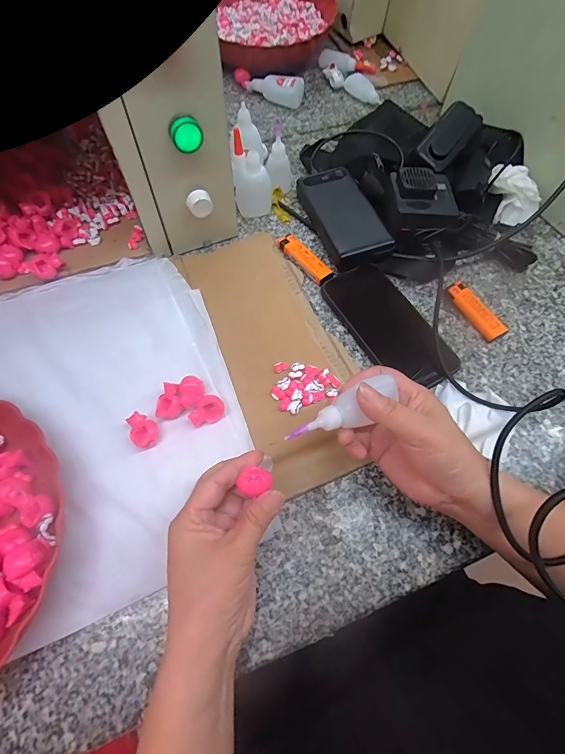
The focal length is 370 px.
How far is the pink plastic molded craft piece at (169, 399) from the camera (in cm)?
34.5
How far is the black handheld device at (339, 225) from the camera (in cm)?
46.9
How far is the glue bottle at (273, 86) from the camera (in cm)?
60.3
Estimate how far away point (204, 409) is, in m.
0.329
